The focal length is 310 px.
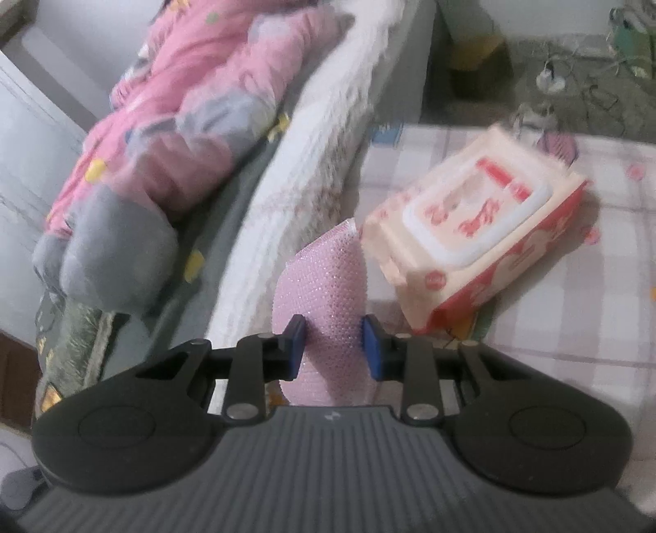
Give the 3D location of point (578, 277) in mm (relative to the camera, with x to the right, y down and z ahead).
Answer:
(207, 16, 196)

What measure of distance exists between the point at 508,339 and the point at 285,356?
0.626 ft

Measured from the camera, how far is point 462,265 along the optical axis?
19.9 centimetres

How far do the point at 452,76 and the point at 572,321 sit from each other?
1094 millimetres

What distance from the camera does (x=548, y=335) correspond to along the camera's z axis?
0.621 ft

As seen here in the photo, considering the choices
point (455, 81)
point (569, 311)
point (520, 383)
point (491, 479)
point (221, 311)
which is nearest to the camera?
point (491, 479)

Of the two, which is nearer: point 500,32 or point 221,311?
point 221,311

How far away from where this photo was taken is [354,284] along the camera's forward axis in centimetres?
13.1

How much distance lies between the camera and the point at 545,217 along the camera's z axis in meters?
0.195

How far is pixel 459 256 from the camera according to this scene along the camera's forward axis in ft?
0.669

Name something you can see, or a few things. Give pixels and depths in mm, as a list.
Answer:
- checked mat [574,287]: 195 mm

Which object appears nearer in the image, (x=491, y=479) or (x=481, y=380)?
(x=491, y=479)

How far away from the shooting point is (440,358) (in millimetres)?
84

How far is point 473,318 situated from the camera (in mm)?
226

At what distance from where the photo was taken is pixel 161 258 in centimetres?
39.0

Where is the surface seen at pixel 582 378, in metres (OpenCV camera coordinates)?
(0.189, 0.091, 0.159)

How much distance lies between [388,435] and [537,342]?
0.205 m

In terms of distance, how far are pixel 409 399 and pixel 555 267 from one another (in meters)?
0.229
